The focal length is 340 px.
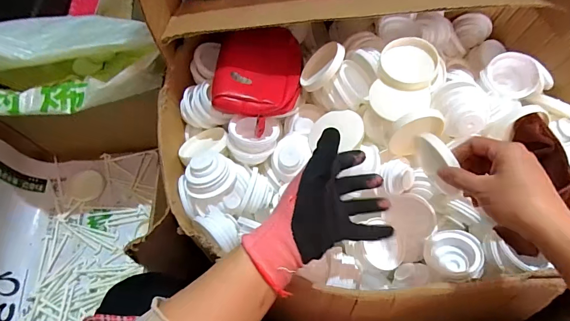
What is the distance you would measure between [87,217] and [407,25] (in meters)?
0.829

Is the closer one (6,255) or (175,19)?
(175,19)

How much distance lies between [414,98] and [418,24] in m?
0.172

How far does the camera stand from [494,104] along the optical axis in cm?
46.1

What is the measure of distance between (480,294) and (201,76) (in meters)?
0.505

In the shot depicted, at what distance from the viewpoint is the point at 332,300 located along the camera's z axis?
0.395m

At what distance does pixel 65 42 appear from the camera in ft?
2.240

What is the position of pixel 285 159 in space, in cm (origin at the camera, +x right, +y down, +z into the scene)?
(0.1, -0.1, 50.0)

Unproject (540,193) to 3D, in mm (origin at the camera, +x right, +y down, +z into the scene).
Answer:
(224, 29, 302)

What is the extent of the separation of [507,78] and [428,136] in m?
0.253

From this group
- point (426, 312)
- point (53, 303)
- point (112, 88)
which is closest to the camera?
point (426, 312)

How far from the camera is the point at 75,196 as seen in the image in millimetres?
861

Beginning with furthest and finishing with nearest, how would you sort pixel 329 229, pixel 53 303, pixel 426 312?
pixel 53 303 → pixel 426 312 → pixel 329 229

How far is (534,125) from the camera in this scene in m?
0.459

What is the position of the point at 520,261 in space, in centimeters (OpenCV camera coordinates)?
(28.9, 12.4, 42.1)

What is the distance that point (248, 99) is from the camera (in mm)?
494

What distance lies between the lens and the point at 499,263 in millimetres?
444

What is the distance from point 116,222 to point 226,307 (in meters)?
0.645

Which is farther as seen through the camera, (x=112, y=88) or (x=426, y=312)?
(x=112, y=88)

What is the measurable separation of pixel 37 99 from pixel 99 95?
127mm

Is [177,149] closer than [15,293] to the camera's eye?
Yes

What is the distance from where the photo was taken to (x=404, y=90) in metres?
0.483

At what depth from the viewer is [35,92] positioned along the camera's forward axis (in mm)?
643
